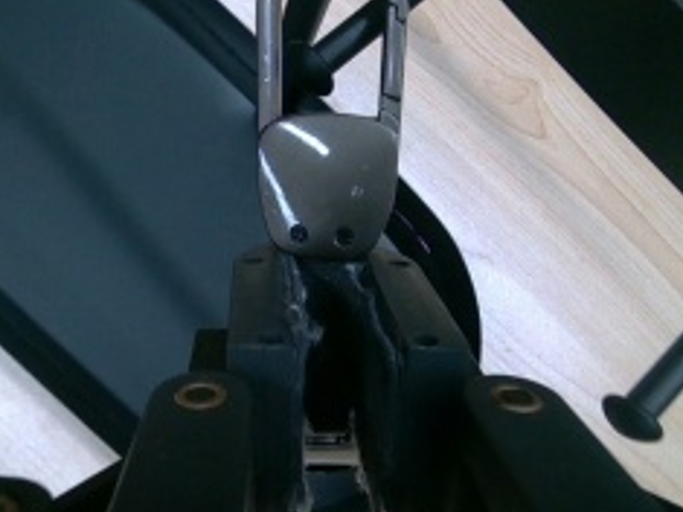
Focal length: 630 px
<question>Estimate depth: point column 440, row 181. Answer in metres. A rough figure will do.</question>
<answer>0.30 m from the camera.</answer>
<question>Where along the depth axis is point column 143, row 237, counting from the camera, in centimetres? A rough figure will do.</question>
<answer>About 26 cm.</answer>
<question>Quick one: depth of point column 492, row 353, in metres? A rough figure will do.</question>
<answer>It's roughly 0.30 m from the lens.</answer>
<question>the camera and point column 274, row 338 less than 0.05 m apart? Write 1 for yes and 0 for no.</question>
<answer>0</answer>
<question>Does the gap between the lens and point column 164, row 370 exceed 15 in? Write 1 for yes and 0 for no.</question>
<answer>0</answer>
